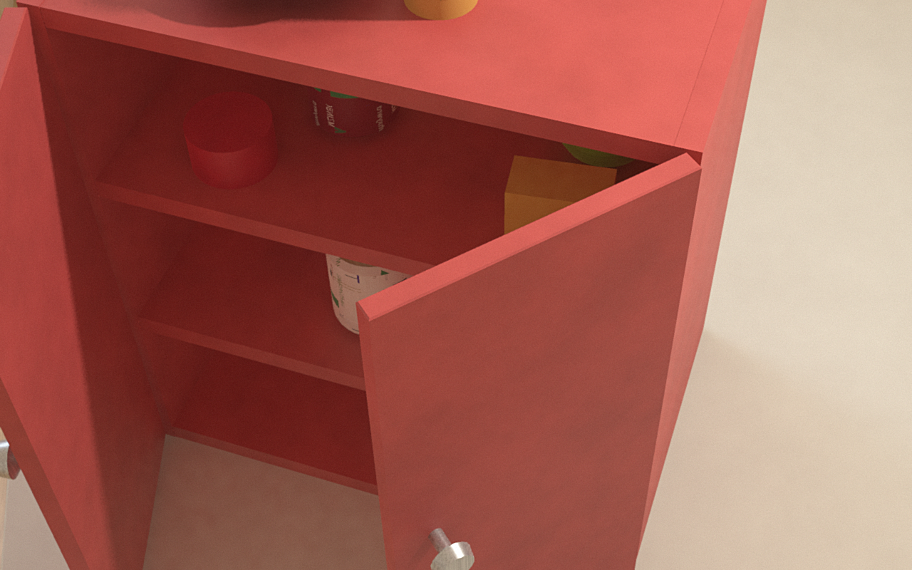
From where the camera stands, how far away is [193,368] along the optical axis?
3.894 feet

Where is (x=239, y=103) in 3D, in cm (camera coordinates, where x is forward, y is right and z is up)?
(93.9, -14.8, 12.4)

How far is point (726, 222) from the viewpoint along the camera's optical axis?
133.3cm

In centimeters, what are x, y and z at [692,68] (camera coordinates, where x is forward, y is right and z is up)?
(78.1, 13.5, 12.4)

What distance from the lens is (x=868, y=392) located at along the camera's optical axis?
1.201m

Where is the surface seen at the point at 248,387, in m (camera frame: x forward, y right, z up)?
(1.198, -0.182, -0.089)

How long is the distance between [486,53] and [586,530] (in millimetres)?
364

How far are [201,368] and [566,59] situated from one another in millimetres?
545

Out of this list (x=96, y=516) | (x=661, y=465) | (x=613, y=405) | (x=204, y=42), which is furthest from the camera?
(x=661, y=465)

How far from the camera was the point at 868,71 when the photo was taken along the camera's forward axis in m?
1.469

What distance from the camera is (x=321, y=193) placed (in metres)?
0.931

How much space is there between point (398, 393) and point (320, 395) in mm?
475

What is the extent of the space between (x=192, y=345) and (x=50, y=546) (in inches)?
7.89

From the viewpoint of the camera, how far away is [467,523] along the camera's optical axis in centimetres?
86.9

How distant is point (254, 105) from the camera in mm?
937

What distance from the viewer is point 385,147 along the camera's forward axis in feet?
3.145

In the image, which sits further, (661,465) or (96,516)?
(661,465)

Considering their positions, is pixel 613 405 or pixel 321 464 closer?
pixel 613 405

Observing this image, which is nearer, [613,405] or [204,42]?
[204,42]

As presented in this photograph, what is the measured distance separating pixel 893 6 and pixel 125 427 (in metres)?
0.986

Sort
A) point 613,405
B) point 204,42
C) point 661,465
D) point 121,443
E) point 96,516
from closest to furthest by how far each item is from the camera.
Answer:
point 204,42, point 613,405, point 96,516, point 121,443, point 661,465

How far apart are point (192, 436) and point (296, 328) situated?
191 mm

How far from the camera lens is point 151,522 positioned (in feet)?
3.710
